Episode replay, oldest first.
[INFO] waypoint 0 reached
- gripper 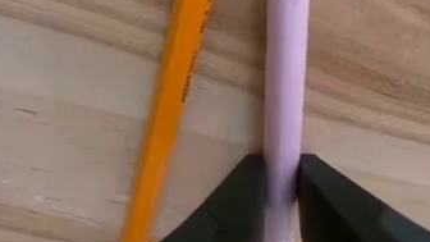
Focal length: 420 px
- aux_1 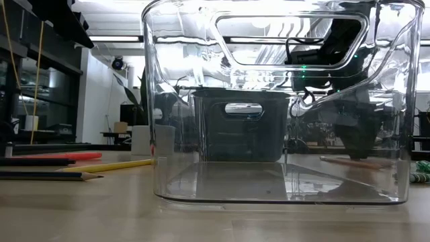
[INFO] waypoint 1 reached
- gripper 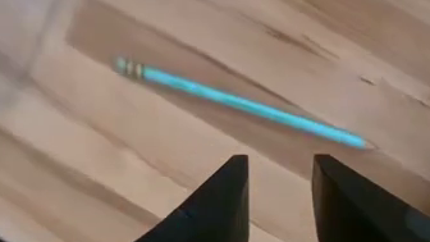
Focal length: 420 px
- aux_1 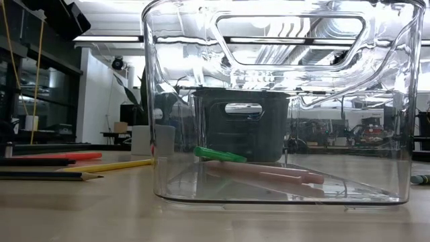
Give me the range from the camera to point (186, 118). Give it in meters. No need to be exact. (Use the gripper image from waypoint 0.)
0.11 metres
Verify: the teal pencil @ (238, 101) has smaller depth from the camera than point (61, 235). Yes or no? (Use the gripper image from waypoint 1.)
yes
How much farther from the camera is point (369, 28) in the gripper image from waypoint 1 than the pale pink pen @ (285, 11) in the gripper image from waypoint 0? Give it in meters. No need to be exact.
0.17 metres
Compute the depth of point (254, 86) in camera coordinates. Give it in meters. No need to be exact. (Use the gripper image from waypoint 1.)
0.29 metres
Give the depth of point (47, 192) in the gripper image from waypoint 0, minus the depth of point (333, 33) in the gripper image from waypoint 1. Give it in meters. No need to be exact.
-0.15 metres
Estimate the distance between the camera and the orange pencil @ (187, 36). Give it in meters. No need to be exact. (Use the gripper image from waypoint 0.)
0.09 metres
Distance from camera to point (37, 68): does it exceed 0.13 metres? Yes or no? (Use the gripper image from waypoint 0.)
no
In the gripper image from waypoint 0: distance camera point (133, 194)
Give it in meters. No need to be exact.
0.12 metres
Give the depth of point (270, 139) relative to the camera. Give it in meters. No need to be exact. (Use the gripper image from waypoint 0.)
0.10 metres
